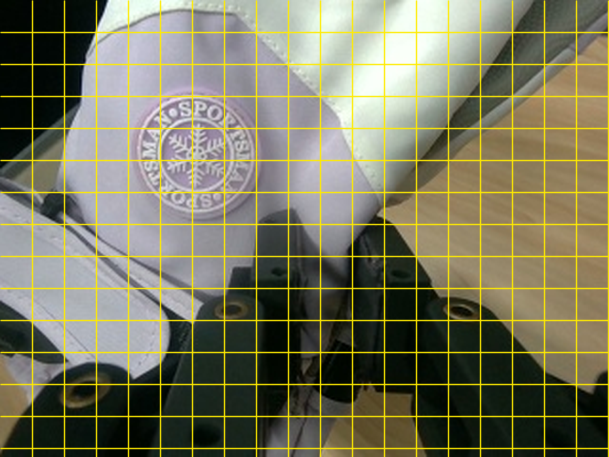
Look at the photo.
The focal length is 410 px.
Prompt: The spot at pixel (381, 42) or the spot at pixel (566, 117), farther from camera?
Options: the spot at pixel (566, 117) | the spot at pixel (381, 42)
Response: the spot at pixel (566, 117)

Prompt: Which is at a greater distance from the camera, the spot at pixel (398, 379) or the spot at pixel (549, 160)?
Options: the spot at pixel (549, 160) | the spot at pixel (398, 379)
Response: the spot at pixel (549, 160)

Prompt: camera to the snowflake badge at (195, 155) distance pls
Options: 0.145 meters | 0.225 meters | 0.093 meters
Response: 0.093 meters

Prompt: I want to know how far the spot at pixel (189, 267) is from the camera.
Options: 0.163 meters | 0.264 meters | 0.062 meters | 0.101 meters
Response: 0.101 meters

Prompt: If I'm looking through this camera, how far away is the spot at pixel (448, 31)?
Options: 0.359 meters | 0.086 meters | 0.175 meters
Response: 0.086 meters

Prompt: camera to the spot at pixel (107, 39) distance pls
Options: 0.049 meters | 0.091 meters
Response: 0.091 meters

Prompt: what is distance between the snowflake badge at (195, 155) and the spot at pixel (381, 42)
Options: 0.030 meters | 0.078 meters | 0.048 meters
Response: 0.048 meters

